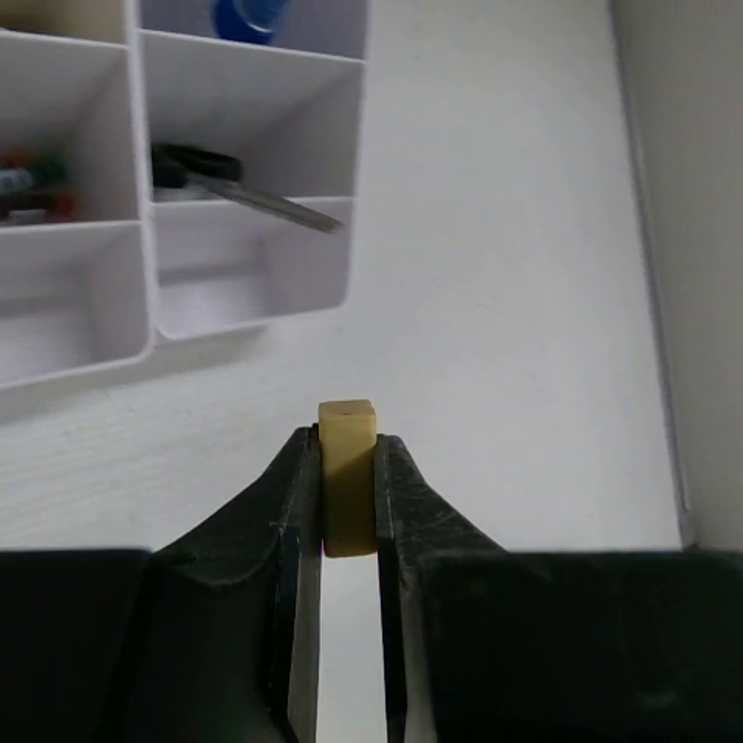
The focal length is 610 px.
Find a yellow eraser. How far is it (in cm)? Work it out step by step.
Pixel: (349, 424)
Edge pixels: (348, 401), (348, 556)
Span in the image = 556 - 401 = 155 px
Physical span ~ 3.5 cm
Depth = focal length * physical span / span in the image = 610 * 3.5 / 155 = 13.8 cm
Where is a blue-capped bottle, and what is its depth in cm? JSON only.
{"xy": [248, 22], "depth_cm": 22.0}
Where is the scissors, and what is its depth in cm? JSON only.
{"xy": [180, 166], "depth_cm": 25.8}
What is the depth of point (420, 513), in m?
0.092
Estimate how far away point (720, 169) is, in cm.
59.7
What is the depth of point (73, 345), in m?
0.279
